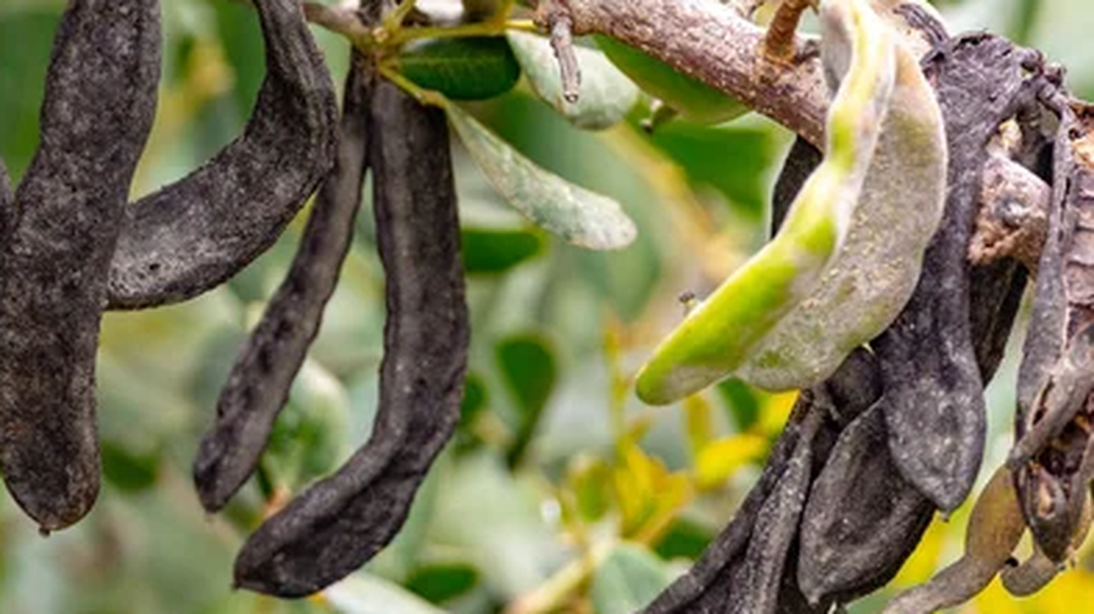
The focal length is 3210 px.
* **the curved seed pod at pixel (76, 204) distance from viewpoint:** 63.0 cm
* **straight-line distance the curved seed pod at pixel (76, 204) to the spot at (270, 159):** 4.7 cm
* **larger camera distance the sunlit leaf at pixel (542, 190) or the spot at (1037, 126):** the sunlit leaf at pixel (542, 190)
* **the spot at (934, 418) depth (from camera):** 62.8 cm
* **the spot at (1062, 418) camera range:** 61.9 cm
* **real distance the spot at (934, 418) to the sunlit leaf at pixel (542, 190):** 13.7 cm
* **the spot at (270, 159) range from camera:** 65.5 cm
